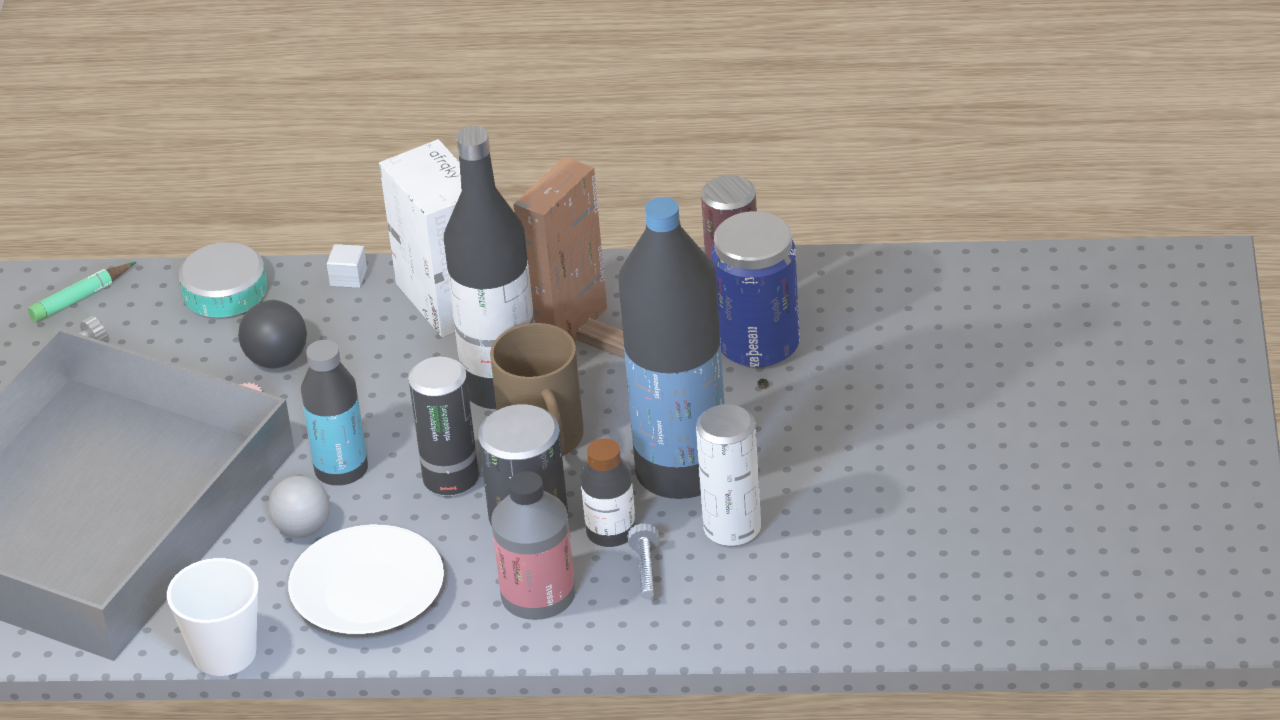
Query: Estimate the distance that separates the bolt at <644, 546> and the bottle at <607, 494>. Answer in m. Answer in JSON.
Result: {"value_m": 0.06}
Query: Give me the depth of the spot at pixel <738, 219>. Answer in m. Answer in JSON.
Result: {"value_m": 3.48}
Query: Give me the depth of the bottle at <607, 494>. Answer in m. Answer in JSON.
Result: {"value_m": 3.31}
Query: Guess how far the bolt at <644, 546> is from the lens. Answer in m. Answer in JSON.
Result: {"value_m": 3.32}
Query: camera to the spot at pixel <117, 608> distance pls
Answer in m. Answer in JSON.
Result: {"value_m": 3.26}
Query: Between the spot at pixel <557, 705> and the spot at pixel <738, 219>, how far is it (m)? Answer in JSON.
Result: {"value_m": 0.87}
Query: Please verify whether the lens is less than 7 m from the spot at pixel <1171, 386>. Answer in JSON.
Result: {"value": true}
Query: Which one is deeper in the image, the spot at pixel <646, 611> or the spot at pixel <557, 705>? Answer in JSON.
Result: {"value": "spot at pixel <557, 705>"}
